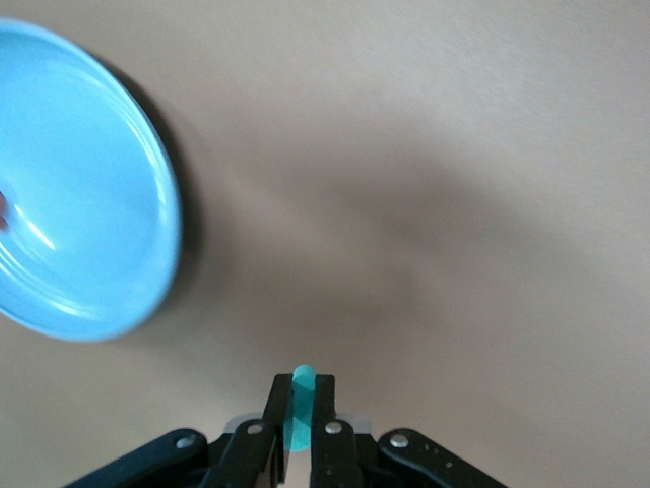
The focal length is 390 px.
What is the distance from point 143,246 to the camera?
26.2cm

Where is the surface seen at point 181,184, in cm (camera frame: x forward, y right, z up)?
(24.9, -9.3, 4.1)

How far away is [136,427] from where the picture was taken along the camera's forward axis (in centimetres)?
32.8

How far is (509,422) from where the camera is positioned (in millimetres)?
254

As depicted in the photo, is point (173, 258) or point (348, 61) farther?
point (173, 258)

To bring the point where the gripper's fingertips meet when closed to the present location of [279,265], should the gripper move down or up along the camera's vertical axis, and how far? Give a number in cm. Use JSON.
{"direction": "up", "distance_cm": 5.1}

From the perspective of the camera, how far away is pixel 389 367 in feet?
0.851

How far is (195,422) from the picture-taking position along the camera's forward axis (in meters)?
0.312

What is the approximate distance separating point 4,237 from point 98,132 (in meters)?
0.119

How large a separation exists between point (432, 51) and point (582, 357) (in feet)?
0.635

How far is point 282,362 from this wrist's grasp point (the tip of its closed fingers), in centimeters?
11.5

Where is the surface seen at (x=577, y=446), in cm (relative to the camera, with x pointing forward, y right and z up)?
(24.9, 15.9, -12.7)

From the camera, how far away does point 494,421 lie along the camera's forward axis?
25.6 centimetres

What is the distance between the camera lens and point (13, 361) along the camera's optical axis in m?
0.333

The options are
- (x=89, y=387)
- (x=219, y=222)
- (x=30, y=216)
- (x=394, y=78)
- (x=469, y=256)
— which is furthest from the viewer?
(x=89, y=387)

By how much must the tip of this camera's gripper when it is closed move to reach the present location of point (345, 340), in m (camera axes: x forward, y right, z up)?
(0.096, 0.022, 0.002)

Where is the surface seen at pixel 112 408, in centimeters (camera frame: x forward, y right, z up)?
(32.7, -18.1, -13.4)

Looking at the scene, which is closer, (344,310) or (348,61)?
(348,61)

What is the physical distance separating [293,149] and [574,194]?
6.05 inches

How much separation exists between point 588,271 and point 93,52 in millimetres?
314

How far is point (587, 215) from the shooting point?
206 mm

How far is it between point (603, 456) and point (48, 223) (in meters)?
0.403

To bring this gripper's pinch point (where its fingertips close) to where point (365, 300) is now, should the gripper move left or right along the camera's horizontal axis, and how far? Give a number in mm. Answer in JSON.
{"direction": "right", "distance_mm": 34}

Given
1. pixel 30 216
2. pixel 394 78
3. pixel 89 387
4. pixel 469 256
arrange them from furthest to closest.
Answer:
pixel 89 387 → pixel 30 216 → pixel 469 256 → pixel 394 78

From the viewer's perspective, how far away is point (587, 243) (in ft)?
0.690

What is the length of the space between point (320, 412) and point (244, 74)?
0.182 meters

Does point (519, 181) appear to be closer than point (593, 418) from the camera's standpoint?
Yes
